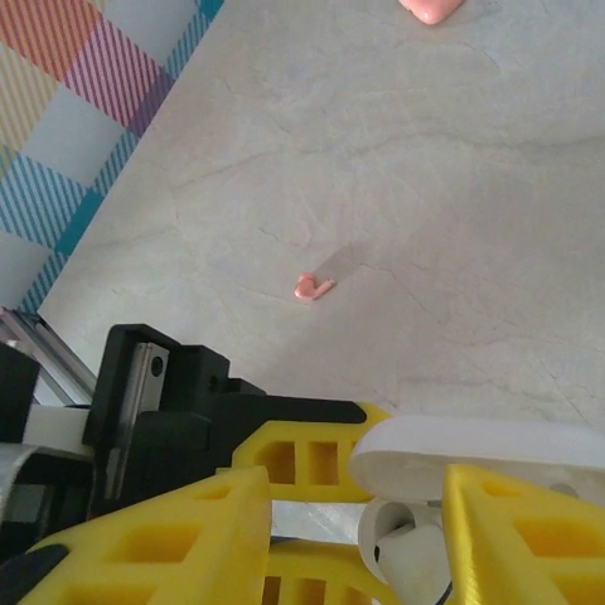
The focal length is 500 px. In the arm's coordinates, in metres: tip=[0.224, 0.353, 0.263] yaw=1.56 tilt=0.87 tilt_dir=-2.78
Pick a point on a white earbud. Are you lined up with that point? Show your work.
White earbud: at (416, 571)
Where the gripper would land if it went straight down: (390, 487)
Error right in the image ~ 0.005 m
Error up in the image ~ -0.017 m
Image right, in the arm's axes = (cos(yaw), sin(yaw)) = (cos(1.56), sin(1.56)) = (0.011, 1.000)
Image up, in the arm's axes = (-sin(yaw), cos(yaw)) = (-1.000, 0.011)
Move = error right * image right + error up * image up = 0.005 * (0.011, 1.000) + (-0.017) * (-1.000, 0.011) = (0.017, 0.005) m
Goal = tip + move = (0.224, 0.353) + (0.017, 0.005) = (0.241, 0.358) m
Length of the move = sqrt(0.017**2 + 0.005**2) = 0.018 m
Lined up (within 0.02 m)? 0.018 < 0.02, so yes
